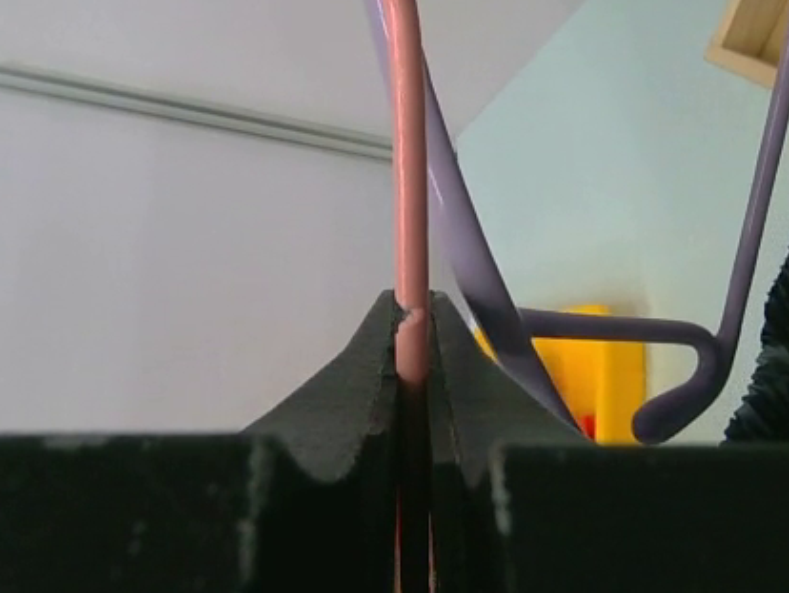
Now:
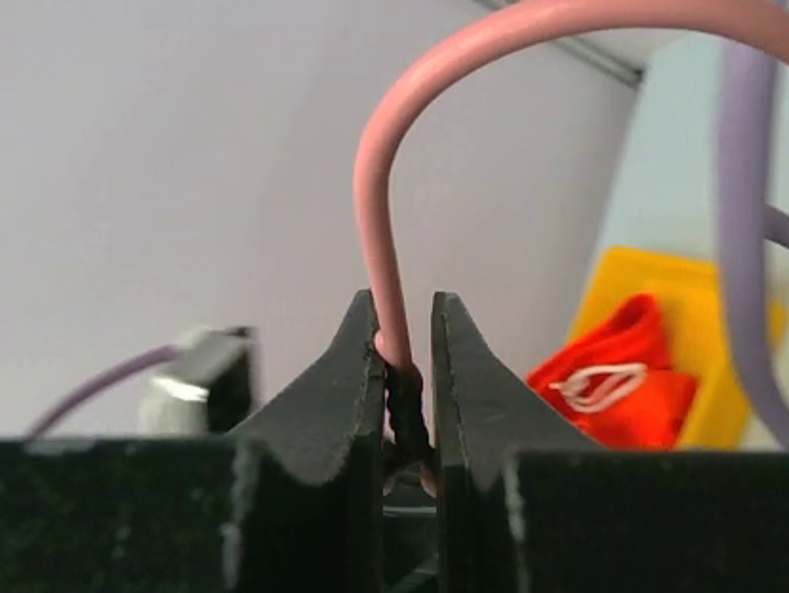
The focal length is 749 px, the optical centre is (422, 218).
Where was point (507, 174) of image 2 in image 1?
[365, 291]
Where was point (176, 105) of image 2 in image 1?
[14, 336]
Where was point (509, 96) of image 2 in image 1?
[343, 219]
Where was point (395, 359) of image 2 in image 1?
on the gripper
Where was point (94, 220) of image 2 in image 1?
out of view
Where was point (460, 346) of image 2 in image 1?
on the gripper
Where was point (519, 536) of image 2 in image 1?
on the gripper
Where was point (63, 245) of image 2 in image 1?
out of view
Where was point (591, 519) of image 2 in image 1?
on the gripper
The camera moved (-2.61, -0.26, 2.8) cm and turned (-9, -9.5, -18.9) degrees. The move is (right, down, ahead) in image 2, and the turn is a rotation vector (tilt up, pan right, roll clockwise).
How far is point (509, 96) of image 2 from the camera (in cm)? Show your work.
Same point in image 1: (343, 219)
Lens distortion: small
With the camera's turn undone = (343, 219) rotated by (9, 9.5, 18.9) degrees = (489, 97)
Parallax in x = 489 - 509 = -20 px
Pixels from centre = 489 - 422 = 67 px
Depth = (focal length * move right - pixels from centre * move ahead) / parallax = (749 * (-2.61) - 67 * 2.8) / (-20) = (-1954.89 - 187.6) / (-20) = -2142.49 / (-20) = 107.1 cm
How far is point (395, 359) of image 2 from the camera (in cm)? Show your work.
Same point in image 1: it moves with the camera, so can't triangulate
Depth by eye ~ 10.6 cm
